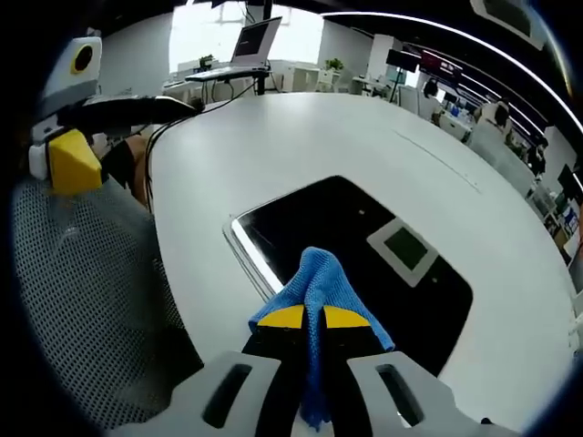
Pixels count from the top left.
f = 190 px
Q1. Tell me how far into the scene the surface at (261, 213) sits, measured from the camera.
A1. 18.8cm

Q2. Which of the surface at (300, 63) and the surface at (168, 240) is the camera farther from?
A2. the surface at (300, 63)

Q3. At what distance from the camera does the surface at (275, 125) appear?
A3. 36.6cm

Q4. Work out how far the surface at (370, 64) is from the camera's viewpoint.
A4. 425.7cm

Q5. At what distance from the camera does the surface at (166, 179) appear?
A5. 21.9cm

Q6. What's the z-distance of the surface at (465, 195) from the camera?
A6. 29.1cm

